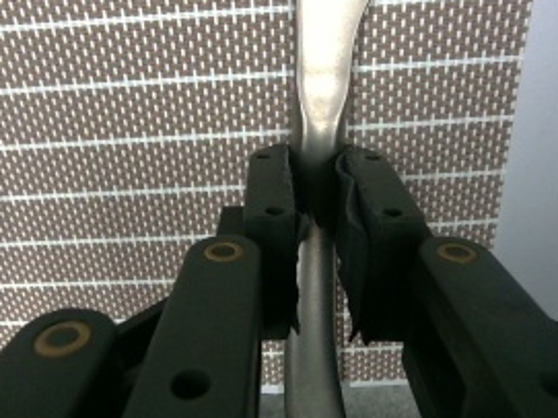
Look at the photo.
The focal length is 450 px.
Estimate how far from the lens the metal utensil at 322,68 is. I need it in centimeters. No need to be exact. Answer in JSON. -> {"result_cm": 9}
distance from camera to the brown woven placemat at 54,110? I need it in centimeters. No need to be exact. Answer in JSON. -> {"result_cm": 10}
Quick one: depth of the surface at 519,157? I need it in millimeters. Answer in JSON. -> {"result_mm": 104}
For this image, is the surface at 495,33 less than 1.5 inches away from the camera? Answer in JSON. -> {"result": false}
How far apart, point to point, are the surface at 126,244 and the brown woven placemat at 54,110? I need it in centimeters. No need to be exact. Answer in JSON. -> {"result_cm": 4}
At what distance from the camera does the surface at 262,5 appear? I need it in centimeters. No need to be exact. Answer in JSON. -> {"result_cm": 9}
